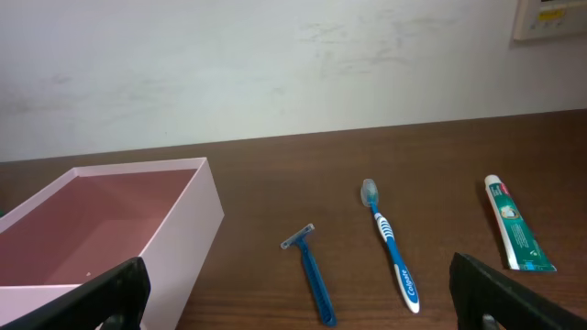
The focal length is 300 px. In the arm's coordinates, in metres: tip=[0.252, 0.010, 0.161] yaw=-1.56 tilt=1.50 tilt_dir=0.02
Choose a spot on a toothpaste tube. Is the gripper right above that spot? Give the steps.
Toothpaste tube: pixel (526, 258)
Where the gripper would land: below the picture
Offset right in the picture ≈ 0.200 m
Offset up in the picture ≈ 0.136 m
Picture right, in the arm's axes = (cos(yaw), sin(yaw)) = (cos(-1.56), sin(-1.56)) = (0.011, -1.000)
Picture up, in the arm's axes = (-sin(yaw), cos(yaw)) = (1.000, 0.011)
Move = offset right × picture right + offset up × picture up = 0.200 × (0.011, -1.000) + 0.136 × (1.000, 0.011) = (0.138, -0.199) m
New position = tip + move = (0.252, 0.010) + (0.138, -0.199) = (0.390, -0.189) m
Length of the move = √(0.138² + (-0.199)²) = 0.242 m
Lined up (within 0.02 m)? 0.242 ≥ 0.02, so no
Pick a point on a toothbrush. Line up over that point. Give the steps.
Toothbrush: pixel (370, 195)
Where the gripper would land: below the picture
Offset right in the picture ≈ 0.081 m
Offset up in the picture ≈ 0.253 m
Picture right, in the arm's axes = (cos(yaw), sin(yaw)) = (cos(-1.56), sin(-1.56)) = (0.011, -1.000)
Picture up, in the arm's axes = (-sin(yaw), cos(yaw)) = (1.000, 0.011)
Move = offset right × picture right + offset up × picture up = 0.081 × (0.011, -1.000) + 0.253 × (1.000, 0.011) = (0.254, -0.078) m
New position = tip + move = (0.252, 0.010) + (0.254, -0.078) = (0.506, -0.068) m
Length of the move = √(0.254² + (-0.078)²) = 0.266 m
Lined up before moving (within 0.02 m)? 0.266 ≥ 0.02, so no
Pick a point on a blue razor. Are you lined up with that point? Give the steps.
Blue razor: pixel (296, 239)
Where the gripper would land: below the picture
Offset right in the picture ≈ -0.016 m
Offset up in the picture ≈ 0.195 m
Picture right, in the arm's axes = (cos(yaw), sin(yaw)) = (cos(-1.56), sin(-1.56)) = (0.011, -1.000)
Picture up, in the arm's axes = (-sin(yaw), cos(yaw)) = (1.000, 0.011)
Move = offset right × picture right + offset up × picture up = -0.016 × (0.011, -1.000) + 0.195 × (1.000, 0.011) = (0.195, 0.018) m
New position = tip + move = (0.252, 0.010) + (0.195, 0.018) = (0.447, 0.028) m
Length of the move = √(0.195² + 0.018²) = 0.196 m
Lined up (within 0.02 m)? 0.196 ≥ 0.02, so no
